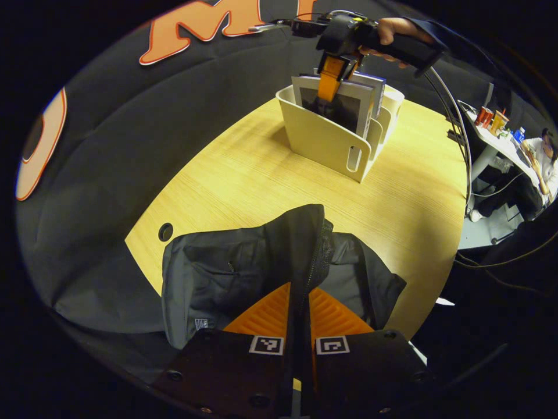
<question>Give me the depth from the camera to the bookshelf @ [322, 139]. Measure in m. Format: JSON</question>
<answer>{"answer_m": 0.366}</answer>
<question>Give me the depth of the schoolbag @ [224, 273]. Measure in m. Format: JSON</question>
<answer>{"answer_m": 0.309}</answer>
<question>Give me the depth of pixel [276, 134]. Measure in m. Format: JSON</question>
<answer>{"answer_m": 0.539}</answer>
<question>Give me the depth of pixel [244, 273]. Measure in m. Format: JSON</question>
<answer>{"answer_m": 0.309}</answer>
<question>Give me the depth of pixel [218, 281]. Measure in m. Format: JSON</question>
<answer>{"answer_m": 0.303}</answer>
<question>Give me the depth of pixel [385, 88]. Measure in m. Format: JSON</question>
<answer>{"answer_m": 0.408}</answer>
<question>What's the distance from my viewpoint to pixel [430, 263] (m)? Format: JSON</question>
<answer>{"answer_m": 0.291}</answer>
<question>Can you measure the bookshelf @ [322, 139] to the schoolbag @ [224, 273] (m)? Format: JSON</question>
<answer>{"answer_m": 0.362}</answer>
